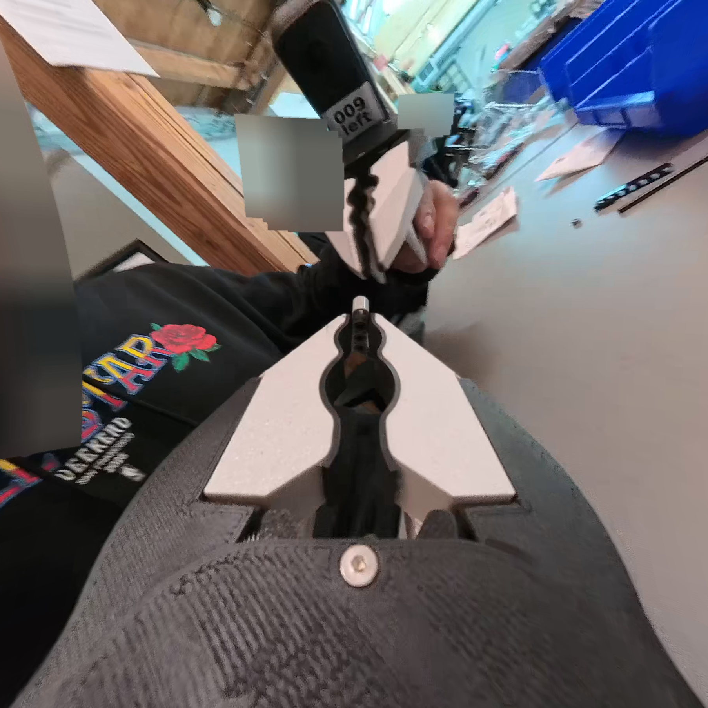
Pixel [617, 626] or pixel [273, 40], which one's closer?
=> Going with pixel [617, 626].
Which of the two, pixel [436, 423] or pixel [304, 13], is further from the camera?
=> My answer is pixel [304, 13].
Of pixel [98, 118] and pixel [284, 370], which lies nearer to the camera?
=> The nearer one is pixel [284, 370].
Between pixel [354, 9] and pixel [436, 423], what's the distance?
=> They're about 643.5 cm apart.
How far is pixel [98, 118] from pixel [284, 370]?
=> Somewhere around 95.8 cm.
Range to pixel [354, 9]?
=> 431.0 cm.
